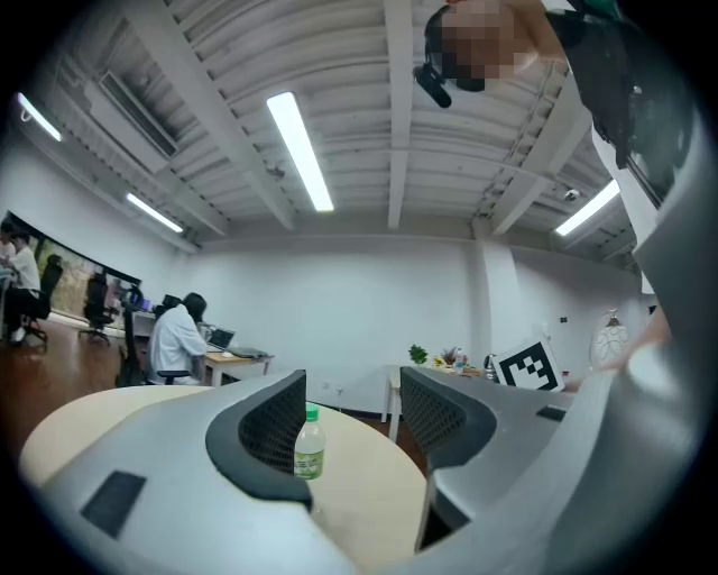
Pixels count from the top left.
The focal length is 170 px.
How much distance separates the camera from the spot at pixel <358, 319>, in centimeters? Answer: 230.1 centimeters
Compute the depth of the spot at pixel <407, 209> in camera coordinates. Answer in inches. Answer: 97.9 inches
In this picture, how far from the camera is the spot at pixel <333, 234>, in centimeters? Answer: 262.1 centimeters
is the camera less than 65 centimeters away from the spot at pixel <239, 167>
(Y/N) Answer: N
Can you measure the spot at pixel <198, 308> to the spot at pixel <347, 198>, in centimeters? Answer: 228.6 centimeters
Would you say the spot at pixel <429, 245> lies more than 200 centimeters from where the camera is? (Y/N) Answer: Y
